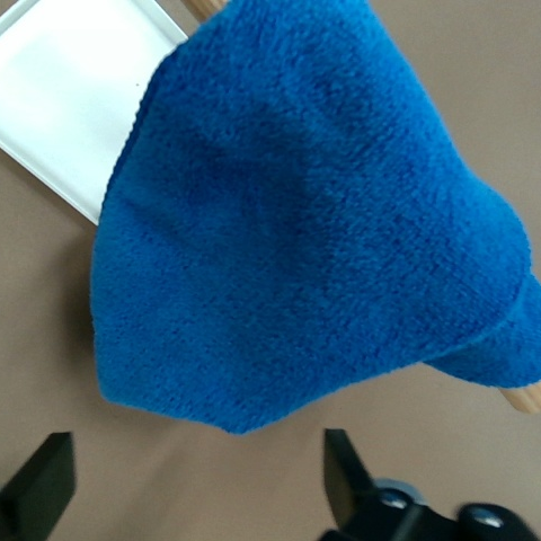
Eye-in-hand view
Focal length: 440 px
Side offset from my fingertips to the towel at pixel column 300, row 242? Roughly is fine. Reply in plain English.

Compared with the fingertips, the towel at pixel column 300, row 242 sits off to the side by 3 centimetres to the right.

